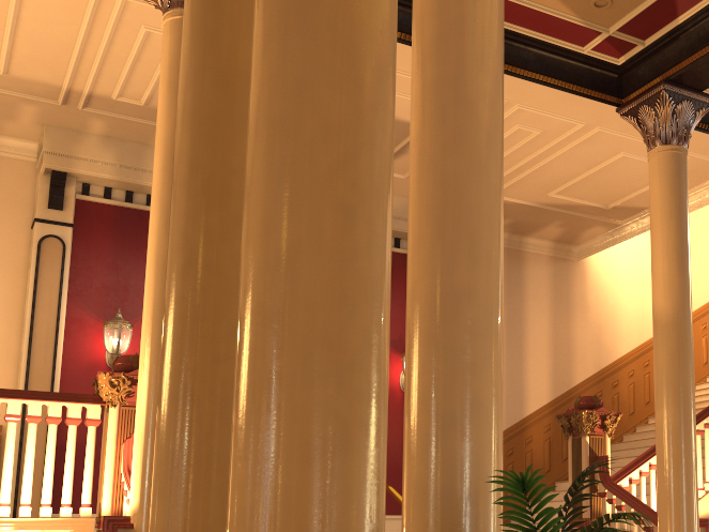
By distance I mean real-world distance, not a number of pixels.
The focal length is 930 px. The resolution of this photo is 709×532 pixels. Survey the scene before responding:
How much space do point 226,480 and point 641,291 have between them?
1263cm

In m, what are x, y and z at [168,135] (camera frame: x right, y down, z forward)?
(-1.18, -0.82, 6.42)

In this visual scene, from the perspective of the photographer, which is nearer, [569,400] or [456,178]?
[456,178]

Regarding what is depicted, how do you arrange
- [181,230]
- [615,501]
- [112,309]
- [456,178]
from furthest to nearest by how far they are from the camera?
[112,309], [615,501], [456,178], [181,230]

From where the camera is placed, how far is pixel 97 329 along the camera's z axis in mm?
10791

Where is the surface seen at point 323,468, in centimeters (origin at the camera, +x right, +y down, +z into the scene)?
(-6, 43, 197)

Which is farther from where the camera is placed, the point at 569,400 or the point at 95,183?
the point at 569,400

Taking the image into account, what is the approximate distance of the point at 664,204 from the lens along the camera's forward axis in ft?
26.5

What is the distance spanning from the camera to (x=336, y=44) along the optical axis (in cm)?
224

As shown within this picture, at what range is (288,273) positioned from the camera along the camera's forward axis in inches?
82.4

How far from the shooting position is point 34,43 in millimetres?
9143

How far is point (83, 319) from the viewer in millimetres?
10763

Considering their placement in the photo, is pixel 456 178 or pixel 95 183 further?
pixel 95 183

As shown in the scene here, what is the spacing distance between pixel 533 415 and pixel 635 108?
5.73 metres

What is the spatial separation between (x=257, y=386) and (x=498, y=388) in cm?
134

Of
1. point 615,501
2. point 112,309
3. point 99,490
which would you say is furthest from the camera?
point 112,309

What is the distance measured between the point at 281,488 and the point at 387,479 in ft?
32.6

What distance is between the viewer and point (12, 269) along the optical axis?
10865 mm

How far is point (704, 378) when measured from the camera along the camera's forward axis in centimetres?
1443

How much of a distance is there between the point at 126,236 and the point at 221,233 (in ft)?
28.1

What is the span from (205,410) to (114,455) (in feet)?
14.7

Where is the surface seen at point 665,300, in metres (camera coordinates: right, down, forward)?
(2.71, 0.28, 7.85)

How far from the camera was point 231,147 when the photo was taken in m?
3.00
